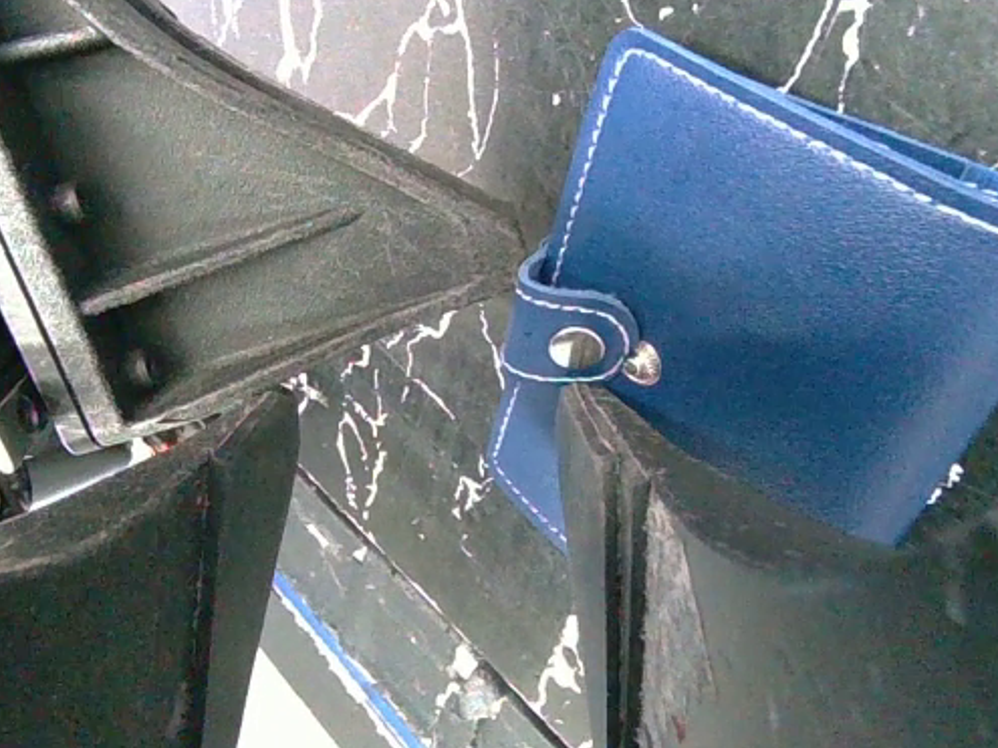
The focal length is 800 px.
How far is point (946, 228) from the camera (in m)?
0.10
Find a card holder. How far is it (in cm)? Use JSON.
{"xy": [805, 289], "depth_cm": 11.4}
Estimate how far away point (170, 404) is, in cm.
13.3
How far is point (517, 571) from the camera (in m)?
0.21
